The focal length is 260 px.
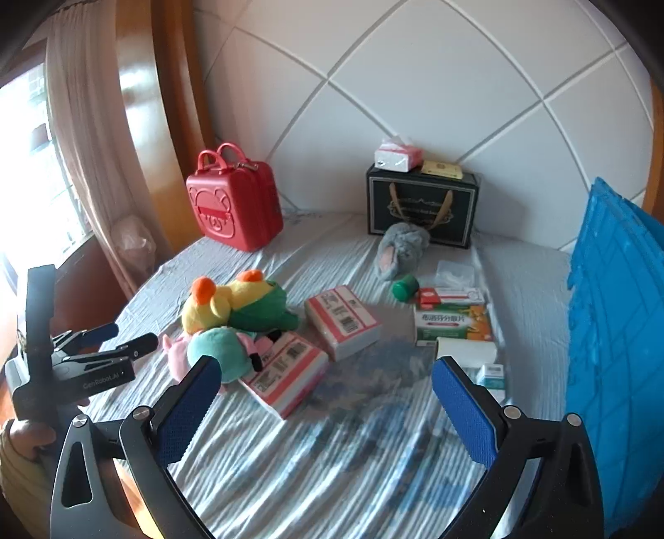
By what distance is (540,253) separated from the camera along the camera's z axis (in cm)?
55.4

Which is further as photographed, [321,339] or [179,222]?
[179,222]

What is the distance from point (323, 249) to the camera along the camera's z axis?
65.8 cm

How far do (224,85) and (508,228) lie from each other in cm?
103.2

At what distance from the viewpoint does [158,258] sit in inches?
52.18

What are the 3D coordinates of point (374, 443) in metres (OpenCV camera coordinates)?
(0.065, 0.220, 0.297)

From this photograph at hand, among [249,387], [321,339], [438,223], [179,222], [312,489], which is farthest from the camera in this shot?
[179,222]

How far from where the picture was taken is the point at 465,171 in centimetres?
57.1

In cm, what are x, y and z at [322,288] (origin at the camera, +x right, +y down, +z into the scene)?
(-0.8, 1.3, 54.7)

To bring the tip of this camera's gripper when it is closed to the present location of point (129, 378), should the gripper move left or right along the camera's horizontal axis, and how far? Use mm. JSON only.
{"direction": "left", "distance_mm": 159}

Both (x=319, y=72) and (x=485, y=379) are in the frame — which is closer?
(x=485, y=379)

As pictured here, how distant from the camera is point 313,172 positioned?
0.77 meters

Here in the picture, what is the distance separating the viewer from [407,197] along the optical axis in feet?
1.88

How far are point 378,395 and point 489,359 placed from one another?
0.604 feet

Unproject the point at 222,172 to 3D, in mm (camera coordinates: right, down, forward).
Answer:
(-258, -272, 554)

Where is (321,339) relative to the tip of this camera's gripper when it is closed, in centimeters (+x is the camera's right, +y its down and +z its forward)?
(-1.1, 6.1, 30.2)

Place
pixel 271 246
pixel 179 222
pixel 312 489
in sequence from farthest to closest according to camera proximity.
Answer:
pixel 179 222 → pixel 271 246 → pixel 312 489

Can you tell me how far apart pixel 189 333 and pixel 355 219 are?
0.57 m

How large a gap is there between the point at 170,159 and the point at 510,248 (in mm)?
1165

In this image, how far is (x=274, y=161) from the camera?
0.79 m

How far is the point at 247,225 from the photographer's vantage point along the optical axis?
0.60 m

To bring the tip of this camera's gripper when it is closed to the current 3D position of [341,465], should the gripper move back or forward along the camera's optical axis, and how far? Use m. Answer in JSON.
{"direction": "forward", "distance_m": 0.148}

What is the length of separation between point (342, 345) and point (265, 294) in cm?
14.5

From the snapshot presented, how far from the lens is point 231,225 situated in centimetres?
61.9

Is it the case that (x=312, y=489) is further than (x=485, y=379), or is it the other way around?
(x=485, y=379)

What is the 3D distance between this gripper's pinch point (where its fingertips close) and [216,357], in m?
0.24

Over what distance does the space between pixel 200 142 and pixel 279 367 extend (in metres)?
0.79
